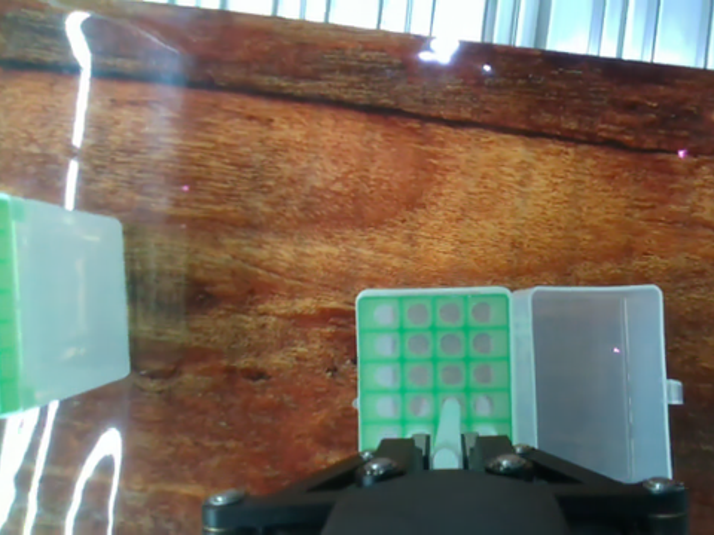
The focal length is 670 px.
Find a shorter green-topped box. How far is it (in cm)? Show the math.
Position in the image: (51, 254)
Opposite edges: (52, 205), (52, 400)
Size in pixels = 400 − 205 = 195 px
Physical size ≈ 11.9 cm
Depth = focal length × physical size ÷ size in pixels = 670 × 11.9 ÷ 195 = 40.9 cm
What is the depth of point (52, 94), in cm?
51.0
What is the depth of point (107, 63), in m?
0.51
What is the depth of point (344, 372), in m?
0.50
